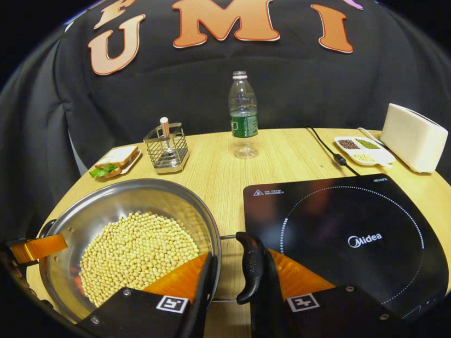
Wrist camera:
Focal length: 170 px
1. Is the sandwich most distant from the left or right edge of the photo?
right
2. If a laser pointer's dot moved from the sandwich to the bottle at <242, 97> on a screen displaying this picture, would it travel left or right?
right
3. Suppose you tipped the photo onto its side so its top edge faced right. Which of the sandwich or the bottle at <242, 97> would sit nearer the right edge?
the bottle
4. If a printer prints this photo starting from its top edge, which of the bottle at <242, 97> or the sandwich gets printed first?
the bottle
